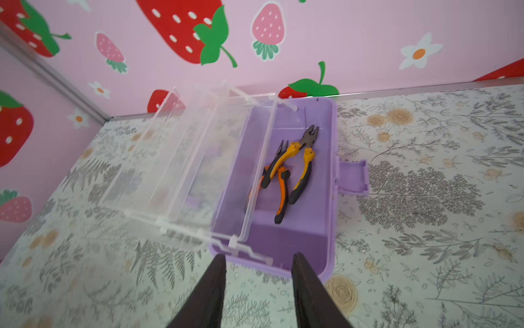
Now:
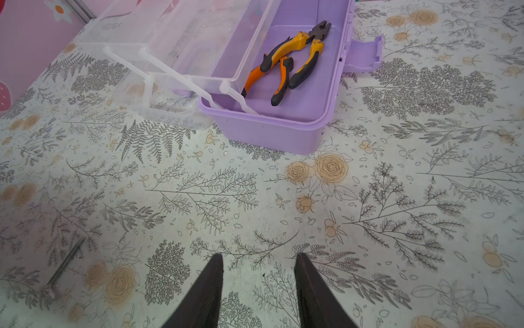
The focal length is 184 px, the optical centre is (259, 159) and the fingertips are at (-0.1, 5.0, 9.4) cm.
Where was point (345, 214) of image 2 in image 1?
out of view
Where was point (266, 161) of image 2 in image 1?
[277, 285]
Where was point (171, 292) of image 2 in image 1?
out of view
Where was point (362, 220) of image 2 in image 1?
out of view
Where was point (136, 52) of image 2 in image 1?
[154, 220]
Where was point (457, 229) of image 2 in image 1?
out of view
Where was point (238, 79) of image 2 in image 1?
[244, 238]
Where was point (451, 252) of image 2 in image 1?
out of view
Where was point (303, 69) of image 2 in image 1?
[300, 184]
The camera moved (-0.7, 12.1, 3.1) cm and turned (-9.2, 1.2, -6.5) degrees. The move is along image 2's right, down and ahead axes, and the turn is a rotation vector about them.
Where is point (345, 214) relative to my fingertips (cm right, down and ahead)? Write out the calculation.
Same point in image 1: out of view, so can't triangulate
Depth ≈ 20.6 cm
Right of the camera ≈ 9.7 cm
Down from the camera ≈ 5.7 cm
From the fingertips = (right, down, depth) - fingertips = (9.7, 5.7, 20.6) - (-0.1, 5.0, 9.4) = (9.8, 0.7, 11.2) cm
Would the fingertips close on that exact spot? no
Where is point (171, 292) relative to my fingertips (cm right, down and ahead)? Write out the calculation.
Same point in image 1: out of view, so can't triangulate
Depth ≈ 20.6 cm
Right of the camera ≈ -9.9 cm
Down from the camera ≈ 14.0 cm
From the fingertips = (right, down, depth) - fingertips = (-9.9, 14.0, 20.6) - (-0.1, 5.0, 9.4) = (-9.8, 9.0, 11.2) cm
Would the fingertips close on that exact spot? no
